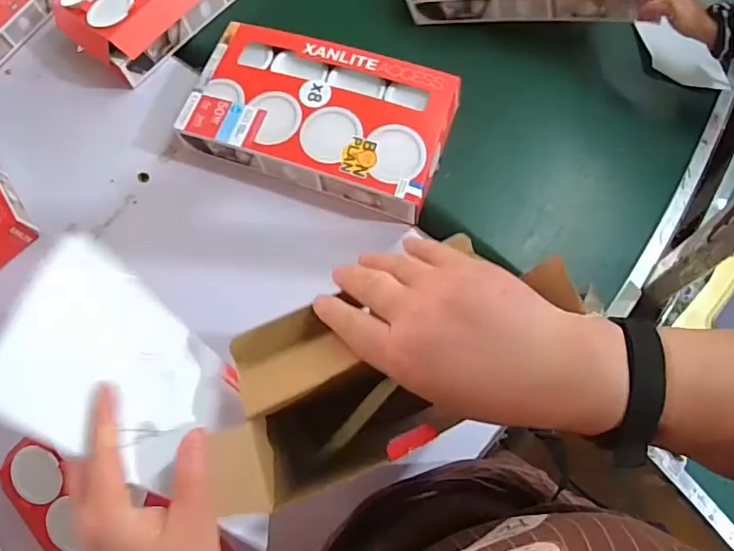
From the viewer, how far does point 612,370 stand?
10.79 inches

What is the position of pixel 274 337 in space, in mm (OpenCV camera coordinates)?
(-59, 40, 372)

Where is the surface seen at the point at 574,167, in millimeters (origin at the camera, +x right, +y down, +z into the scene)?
(275, -133, 719)

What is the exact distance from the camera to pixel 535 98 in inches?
29.87

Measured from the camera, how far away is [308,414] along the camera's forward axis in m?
0.627

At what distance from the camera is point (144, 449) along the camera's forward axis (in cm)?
30.5

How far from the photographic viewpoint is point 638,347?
27.6 cm

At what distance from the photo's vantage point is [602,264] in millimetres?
673

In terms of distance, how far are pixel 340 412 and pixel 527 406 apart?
37.0 centimetres

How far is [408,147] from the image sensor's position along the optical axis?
660 mm

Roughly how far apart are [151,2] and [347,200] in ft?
1.297

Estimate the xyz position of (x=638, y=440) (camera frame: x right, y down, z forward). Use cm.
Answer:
(14.5, 8.3, 27.2)

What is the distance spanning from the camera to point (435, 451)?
61.8 cm

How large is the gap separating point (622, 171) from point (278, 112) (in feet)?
1.492

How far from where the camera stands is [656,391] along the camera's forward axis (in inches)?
10.64
